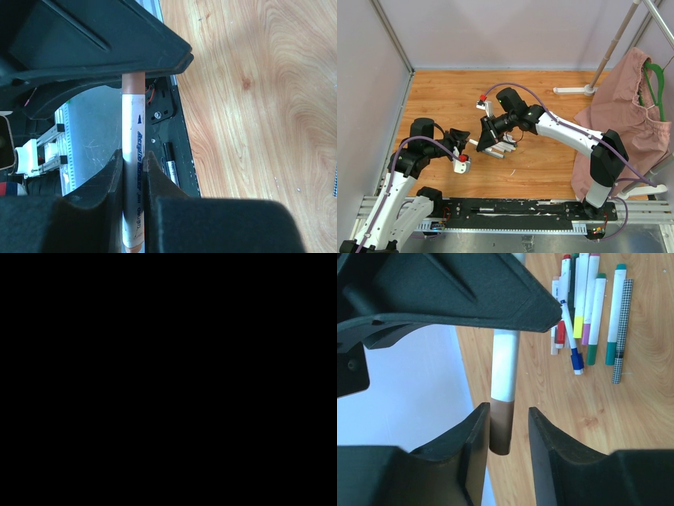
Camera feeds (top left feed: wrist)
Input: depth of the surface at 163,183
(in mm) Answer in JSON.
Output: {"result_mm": 89}
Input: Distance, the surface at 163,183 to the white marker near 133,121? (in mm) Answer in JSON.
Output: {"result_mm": 44}
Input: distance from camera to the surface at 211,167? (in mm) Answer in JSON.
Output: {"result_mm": 354}
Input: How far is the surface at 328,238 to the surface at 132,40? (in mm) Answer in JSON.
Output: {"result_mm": 287}
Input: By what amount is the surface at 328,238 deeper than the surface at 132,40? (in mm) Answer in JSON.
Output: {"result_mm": 154}
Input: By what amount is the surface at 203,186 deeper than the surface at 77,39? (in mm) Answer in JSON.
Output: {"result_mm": 260}
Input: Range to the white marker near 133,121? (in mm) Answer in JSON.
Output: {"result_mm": 122}
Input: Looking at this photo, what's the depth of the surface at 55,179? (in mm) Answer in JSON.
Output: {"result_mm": 838}
